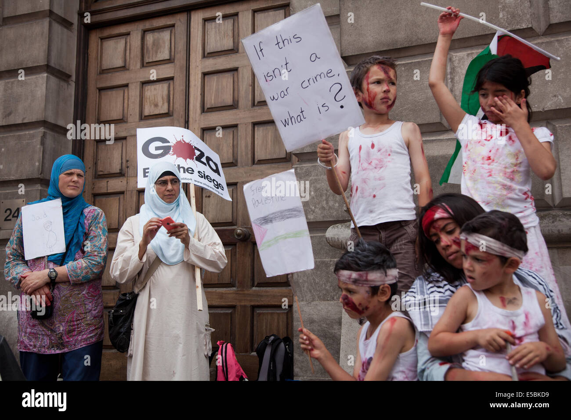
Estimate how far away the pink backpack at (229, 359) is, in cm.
422.7
